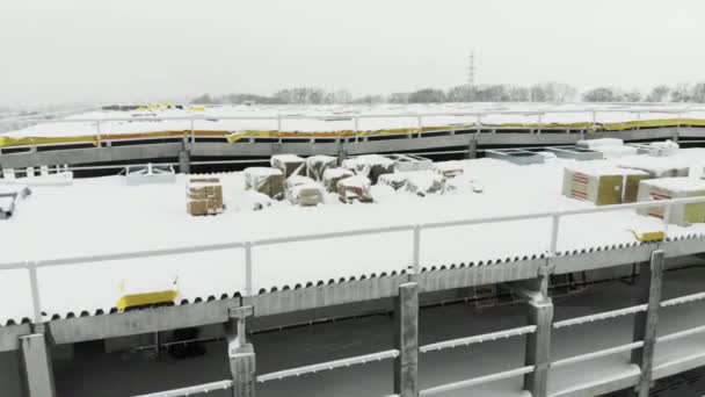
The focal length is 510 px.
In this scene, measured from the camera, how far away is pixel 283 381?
9008mm

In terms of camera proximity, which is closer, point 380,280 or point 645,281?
point 380,280

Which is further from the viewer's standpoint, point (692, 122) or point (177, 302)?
point (692, 122)

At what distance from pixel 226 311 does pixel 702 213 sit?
29.1ft

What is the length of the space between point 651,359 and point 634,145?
14.8 metres

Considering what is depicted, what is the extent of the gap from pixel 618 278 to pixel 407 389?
8.74 meters

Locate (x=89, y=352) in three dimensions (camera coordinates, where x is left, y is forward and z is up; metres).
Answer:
(4.81, 9.26, -2.82)

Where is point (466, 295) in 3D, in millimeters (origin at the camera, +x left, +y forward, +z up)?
(-2697, 11930, -2286)

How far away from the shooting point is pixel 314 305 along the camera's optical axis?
6.99 m

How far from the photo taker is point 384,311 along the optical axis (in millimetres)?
11234

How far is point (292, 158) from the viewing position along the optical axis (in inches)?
523

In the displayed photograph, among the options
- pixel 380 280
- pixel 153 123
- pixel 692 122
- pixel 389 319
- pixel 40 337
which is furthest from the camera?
pixel 692 122

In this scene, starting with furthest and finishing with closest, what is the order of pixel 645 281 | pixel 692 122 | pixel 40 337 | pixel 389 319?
pixel 692 122 > pixel 389 319 > pixel 645 281 > pixel 40 337

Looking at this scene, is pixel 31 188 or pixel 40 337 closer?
pixel 40 337

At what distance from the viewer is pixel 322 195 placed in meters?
11.1

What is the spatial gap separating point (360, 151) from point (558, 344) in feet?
33.2

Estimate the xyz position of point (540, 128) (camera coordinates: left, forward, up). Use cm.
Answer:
(-843, 2259, 314)

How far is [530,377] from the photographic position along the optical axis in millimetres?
8625

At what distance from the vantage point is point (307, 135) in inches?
698

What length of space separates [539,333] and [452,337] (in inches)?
99.1

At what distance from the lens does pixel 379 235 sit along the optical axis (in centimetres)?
874

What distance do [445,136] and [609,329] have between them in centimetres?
1074

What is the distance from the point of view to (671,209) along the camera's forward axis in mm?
9664
